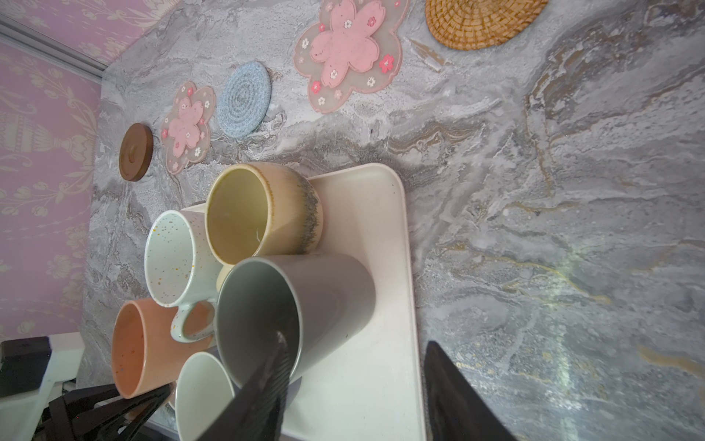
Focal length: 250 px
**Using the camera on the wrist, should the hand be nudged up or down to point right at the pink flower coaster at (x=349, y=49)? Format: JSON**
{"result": "up"}

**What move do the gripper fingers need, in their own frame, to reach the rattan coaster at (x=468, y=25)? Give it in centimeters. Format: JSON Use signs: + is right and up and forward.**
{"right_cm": 10.8, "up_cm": 13.1, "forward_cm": 21.3}

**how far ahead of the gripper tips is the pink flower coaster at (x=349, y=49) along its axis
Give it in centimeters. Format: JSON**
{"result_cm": 27.6}

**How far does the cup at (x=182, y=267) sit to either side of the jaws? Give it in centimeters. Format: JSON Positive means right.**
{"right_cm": -20.0}

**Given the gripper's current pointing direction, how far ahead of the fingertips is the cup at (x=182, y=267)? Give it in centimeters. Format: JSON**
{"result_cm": 17.5}

